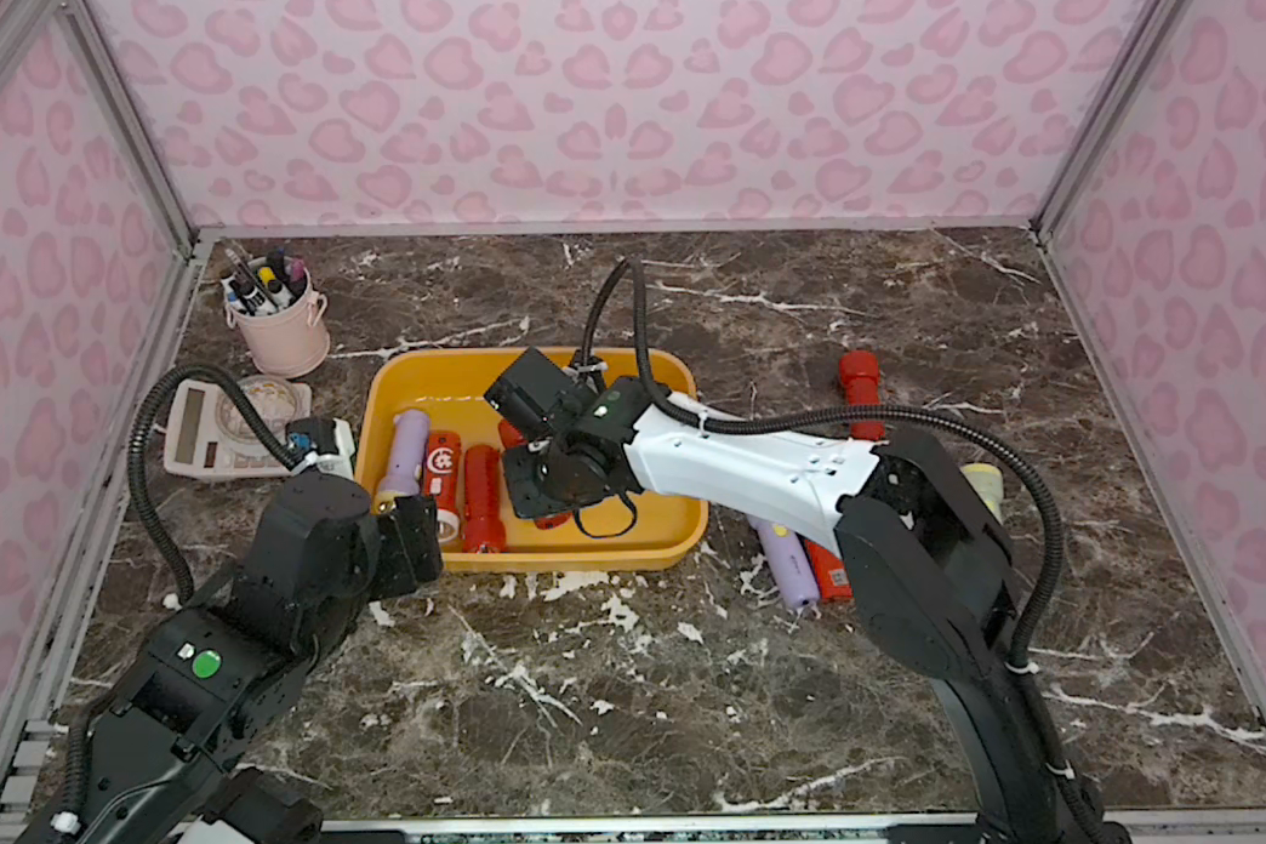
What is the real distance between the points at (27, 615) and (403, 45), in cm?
73.5
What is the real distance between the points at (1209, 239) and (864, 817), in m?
0.702
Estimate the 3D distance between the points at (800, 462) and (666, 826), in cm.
40.9
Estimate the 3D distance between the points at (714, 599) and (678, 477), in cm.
31.3
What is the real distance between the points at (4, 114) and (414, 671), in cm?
68.9
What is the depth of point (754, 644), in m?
0.875
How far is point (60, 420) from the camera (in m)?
1.007
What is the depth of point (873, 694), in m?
0.847
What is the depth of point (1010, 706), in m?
0.583
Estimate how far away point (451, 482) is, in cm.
96.4
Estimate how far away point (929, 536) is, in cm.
56.9
